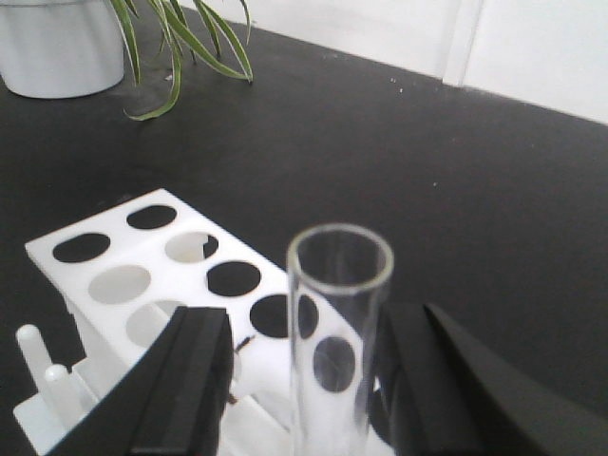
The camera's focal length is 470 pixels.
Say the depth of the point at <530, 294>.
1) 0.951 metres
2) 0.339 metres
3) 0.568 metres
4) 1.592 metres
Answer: 2)
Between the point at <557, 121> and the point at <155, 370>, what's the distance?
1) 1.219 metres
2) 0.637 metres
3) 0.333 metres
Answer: 2)
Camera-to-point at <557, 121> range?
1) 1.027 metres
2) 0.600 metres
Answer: 2)
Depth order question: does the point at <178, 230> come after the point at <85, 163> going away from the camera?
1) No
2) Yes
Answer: 1)
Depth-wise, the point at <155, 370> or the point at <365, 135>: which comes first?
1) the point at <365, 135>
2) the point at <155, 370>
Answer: 2)
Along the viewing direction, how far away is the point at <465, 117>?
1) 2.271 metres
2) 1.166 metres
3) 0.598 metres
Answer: 3)
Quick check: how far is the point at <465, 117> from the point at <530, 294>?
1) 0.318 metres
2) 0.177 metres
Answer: 1)
